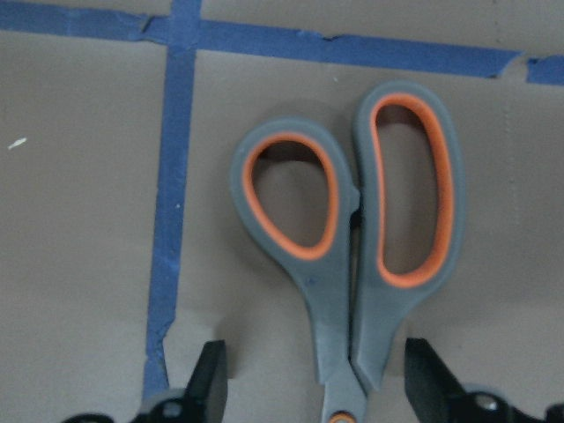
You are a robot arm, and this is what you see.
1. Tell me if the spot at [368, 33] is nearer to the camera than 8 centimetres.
No
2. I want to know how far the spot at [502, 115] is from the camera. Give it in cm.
14.2 centimetres
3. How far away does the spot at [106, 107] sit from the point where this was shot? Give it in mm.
143 millimetres
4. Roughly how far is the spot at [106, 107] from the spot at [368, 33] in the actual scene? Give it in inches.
3.7 inches
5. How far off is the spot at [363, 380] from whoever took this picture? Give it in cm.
14.5 centimetres
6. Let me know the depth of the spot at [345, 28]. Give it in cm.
14.0 centimetres
